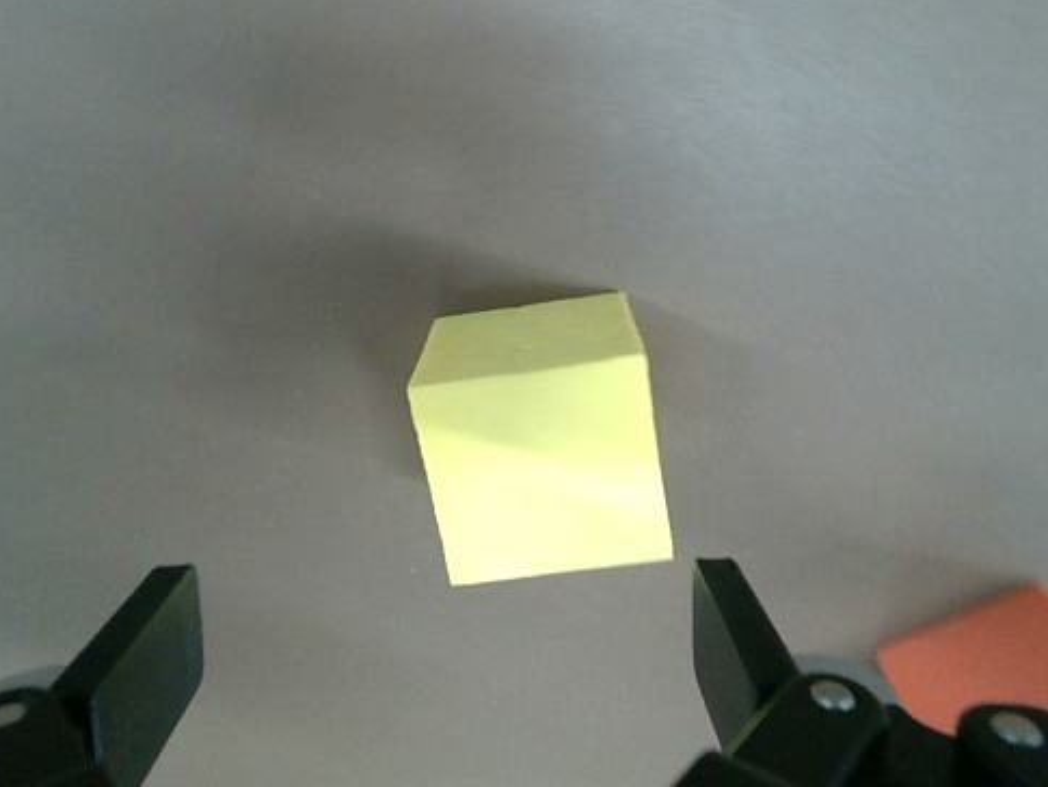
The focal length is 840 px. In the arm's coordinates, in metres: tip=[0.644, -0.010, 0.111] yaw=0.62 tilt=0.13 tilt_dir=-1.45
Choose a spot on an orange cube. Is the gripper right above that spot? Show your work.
Orange cube: pixel (1008, 669)
Going straight down, the gripper lands at: (472, 450)
Gap right in the picture ≈ 0.165 m
Gap up in the picture ≈ -0.089 m
Picture right, in the arm's axes = (cos(yaw), sin(yaw)) = (cos(0.62), sin(0.62)) = (0.814, 0.581)
Picture up, in the arm's axes = (-sin(yaw), cos(yaw)) = (-0.581, 0.814)
Move = gap right * picture right + gap up * picture up = 0.165 * (0.814, 0.581) + (-0.089) * (-0.581, 0.814) = (0.186, 0.023) m
New position = tip + move = (0.644, -0.010) + (0.186, 0.023) = (0.830, 0.013) m
Distance to move = sqrt(0.186^2 + 0.023^2) = 0.187 m
Lined up (within 0.02 m)? 0.187 >= 0.02, so no
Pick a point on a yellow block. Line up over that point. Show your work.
Yellow block: pixel (543, 439)
Going straight down, the gripper lands at: (472, 450)
Gap right in the picture ≈ 0.020 m
Gap up in the picture ≈ 0.003 m
Picture right, in the arm's axes = (cos(yaw), sin(yaw)) = (cos(0.62), sin(0.62)) = (0.814, 0.581)
Picture up, in the arm's axes = (-sin(yaw), cos(yaw)) = (-0.581, 0.814)
Move = gap right * picture right + gap up * picture up = 0.020 * (0.814, 0.581) + 0.003 * (-0.581, 0.814) = (0.015, 0.014) m
New position = tip + move = (0.644, -0.010) + (0.015, 0.014) = (0.659, 0.004) m
Distance to move = sqrt(0.015^2 + 0.014^2) = 0.021 m
Lined up before moving (within 0.02 m)? 0.021 >= 0.02, so no
